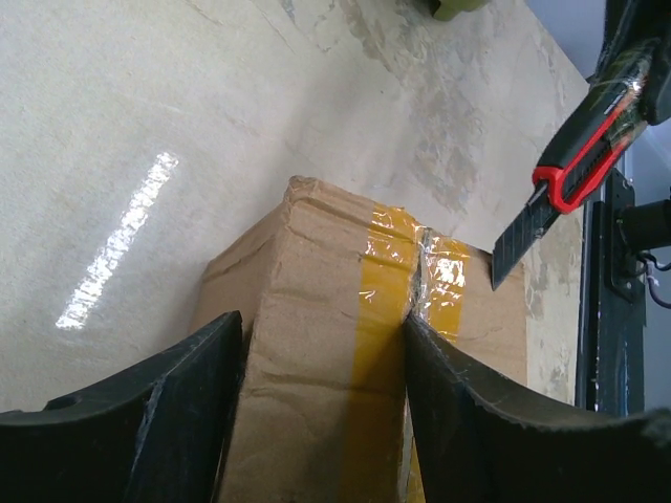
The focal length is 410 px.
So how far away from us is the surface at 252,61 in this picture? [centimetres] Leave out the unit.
29.0

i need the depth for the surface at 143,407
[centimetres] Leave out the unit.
7.3

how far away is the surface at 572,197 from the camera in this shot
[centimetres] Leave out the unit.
18.4

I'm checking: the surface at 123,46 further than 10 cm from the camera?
yes

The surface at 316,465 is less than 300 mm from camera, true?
yes

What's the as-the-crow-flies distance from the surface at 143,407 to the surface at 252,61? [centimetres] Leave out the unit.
27.4

